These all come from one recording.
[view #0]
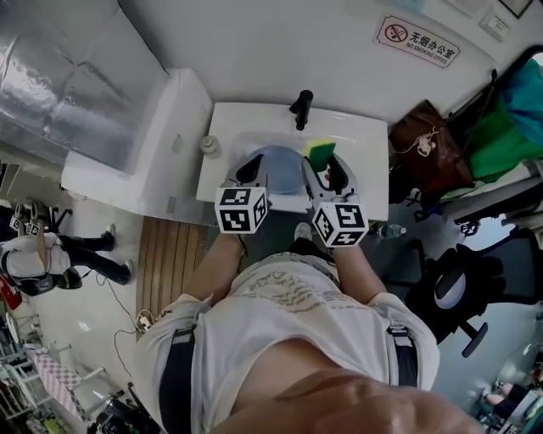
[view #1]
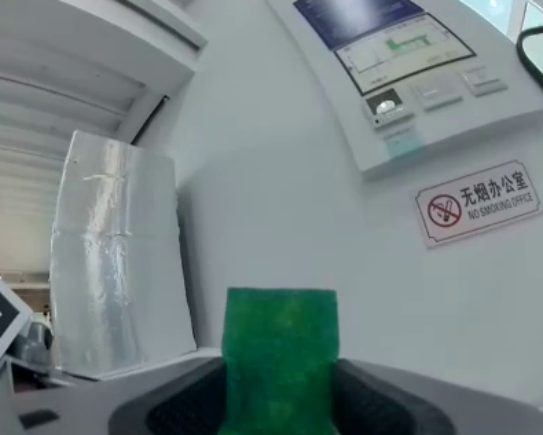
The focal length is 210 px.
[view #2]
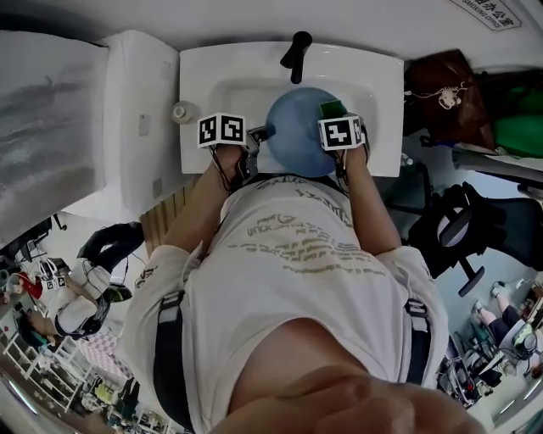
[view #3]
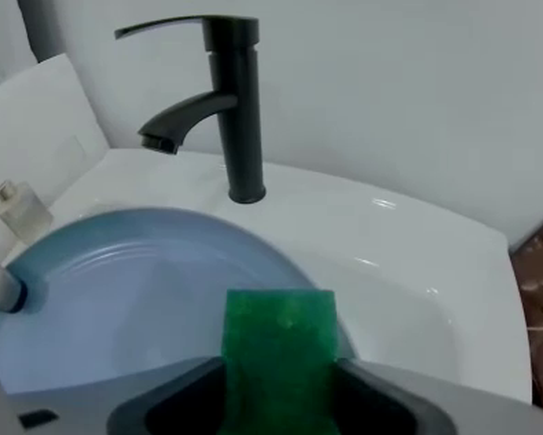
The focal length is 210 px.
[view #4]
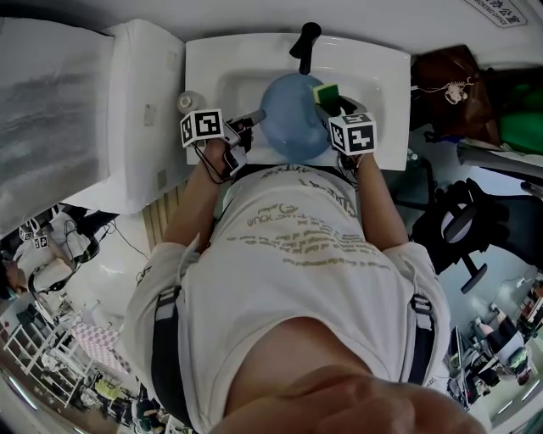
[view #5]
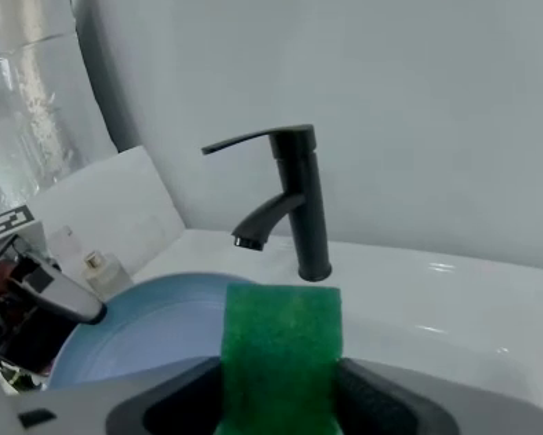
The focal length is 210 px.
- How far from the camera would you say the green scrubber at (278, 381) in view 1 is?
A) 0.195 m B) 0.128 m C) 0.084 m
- C
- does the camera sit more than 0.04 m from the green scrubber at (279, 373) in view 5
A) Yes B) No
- A
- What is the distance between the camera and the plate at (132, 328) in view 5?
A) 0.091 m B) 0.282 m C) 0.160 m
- C
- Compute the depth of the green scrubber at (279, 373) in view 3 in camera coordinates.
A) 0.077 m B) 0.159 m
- A
